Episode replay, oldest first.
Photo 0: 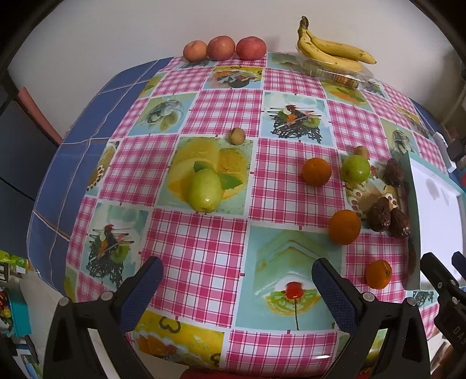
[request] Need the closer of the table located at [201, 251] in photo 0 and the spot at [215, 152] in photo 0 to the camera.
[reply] table located at [201, 251] in photo 0
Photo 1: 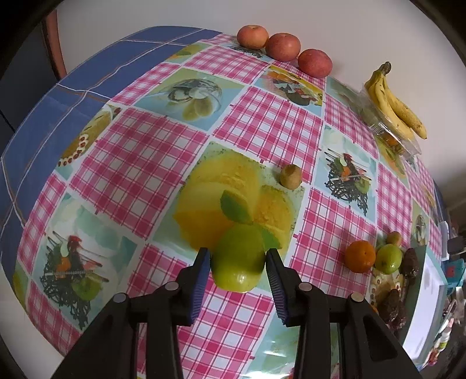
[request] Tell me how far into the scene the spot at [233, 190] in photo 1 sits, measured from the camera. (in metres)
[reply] 0.163
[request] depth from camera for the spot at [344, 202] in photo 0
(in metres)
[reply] 0.197
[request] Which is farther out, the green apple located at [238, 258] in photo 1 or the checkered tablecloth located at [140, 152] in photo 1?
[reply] checkered tablecloth
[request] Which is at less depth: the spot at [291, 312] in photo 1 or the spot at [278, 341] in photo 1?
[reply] spot at [291, 312] in photo 1
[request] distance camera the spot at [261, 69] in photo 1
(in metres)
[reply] 0.241
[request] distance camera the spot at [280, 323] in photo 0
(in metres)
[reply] 0.151
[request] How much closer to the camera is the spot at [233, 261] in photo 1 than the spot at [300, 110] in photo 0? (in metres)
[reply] 0.153
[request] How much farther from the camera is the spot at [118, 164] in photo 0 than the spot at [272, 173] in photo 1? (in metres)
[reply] 0.068
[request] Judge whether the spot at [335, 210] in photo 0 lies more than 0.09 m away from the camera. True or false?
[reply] True.
